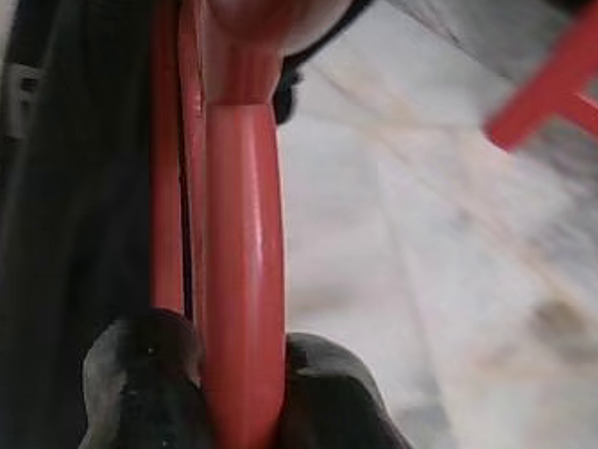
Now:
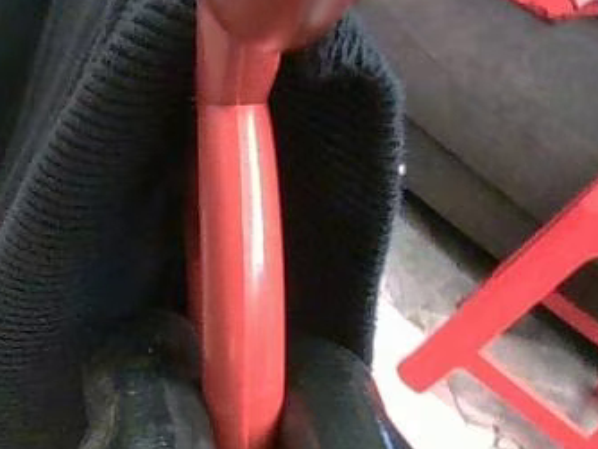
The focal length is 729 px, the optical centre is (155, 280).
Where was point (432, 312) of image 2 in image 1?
[520, 59]
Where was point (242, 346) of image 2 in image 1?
moved
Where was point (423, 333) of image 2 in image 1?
[511, 85]
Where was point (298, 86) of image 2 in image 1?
on the gripper
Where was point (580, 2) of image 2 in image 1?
out of view
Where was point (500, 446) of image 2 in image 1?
out of view
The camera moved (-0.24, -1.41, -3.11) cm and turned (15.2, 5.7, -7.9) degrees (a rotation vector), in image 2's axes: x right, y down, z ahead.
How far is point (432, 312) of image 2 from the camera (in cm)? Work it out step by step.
Match in image 1: (520, 59)
Lens distortion: small
Corrected for the turn = (520, 59) rotated by (-15.2, -5.7, 7.9) degrees = (435, 306)
Parallax in y = 306 - 312 = -6 px, too small to triangulate
Depth by eye ≈ 133.2 cm
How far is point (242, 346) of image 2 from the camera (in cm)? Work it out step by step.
Match in image 1: it moved, so can't triangulate
Depth by eye ≈ 7.0 cm
